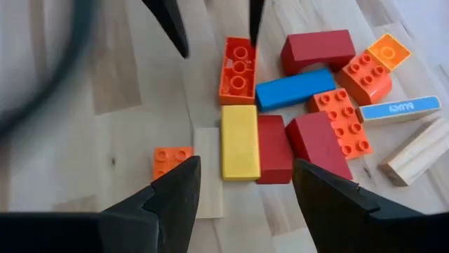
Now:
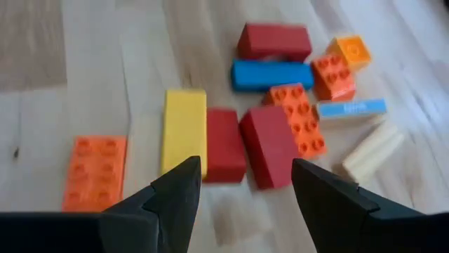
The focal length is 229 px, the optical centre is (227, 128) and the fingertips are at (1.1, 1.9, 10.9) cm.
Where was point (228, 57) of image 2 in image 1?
[273, 69]
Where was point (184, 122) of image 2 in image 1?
[239, 133]
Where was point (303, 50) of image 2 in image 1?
[346, 54]
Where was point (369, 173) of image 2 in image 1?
[418, 173]
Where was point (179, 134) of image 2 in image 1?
[236, 143]
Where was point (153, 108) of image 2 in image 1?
[211, 122]
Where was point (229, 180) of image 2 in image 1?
[280, 180]
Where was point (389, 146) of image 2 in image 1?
[441, 145]
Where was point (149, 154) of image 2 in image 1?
[210, 159]
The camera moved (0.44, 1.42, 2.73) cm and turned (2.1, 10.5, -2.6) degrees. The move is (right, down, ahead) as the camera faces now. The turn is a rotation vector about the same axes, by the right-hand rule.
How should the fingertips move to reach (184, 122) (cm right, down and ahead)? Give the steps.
Match in image 1: (239, 133)
Lens distortion: small
With the camera's turn undone = (239, 133) rotated by (-2.1, -10.5, 2.6) degrees = (196, 141)
Shift in y = 141 - 122 = 19 px
Pixels from centre = 141 - 128 = 13 px
Depth = (focal length * move down - pixels from centre * move ahead) / shift = (229 * 1.42 - 13 * 2.73) / 19 = (325.18 - 35.49) / 19 = 289.69 / 19 = 15.2 cm
Right of the camera = (x - centre x) * depth / focal length = (184 - 227) * 15.2 / 229 = -2.9 cm
Down from the camera = (y - centre y) * depth / focal length = (122 - 128) * 15.2 / 229 = -0.4 cm
From the fingertips = (right, down, depth) - fingertips = (-2.9, -0.4, 15.2) - (1.1, 1.9, 10.9) = (-4.0, -2.3, 4.3) cm
Is that point where the fingertips would close? no
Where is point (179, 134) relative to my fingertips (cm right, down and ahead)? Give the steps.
Match in image 1: (236, 143)
Lens distortion: small
With the camera's turn undone = (236, 143) rotated by (-2.1, -10.5, 2.6) degrees = (193, 151)
Shift in y = 151 - 134 = 17 px
Pixels from centre = 151 - 128 = 23 px
Depth = (focal length * move down - pixels from centre * move ahead) / shift = (229 * 1.42 - 23 * 2.73) / 17 = (325.18 - 62.79) / 17 = 262.39 / 17 = 15.4 cm
Right of the camera = (x - centre x) * depth / focal length = (179 - 227) * 15.4 / 229 = -3.2 cm
Down from the camera = (y - centre y) * depth / focal length = (134 - 128) * 15.4 / 229 = 0.4 cm
From the fingertips = (right, down, depth) - fingertips = (-3.2, 0.4, 15.4) - (1.1, 1.9, 10.9) = (-4.3, -1.5, 4.5) cm
Is that point where the fingertips would close? no
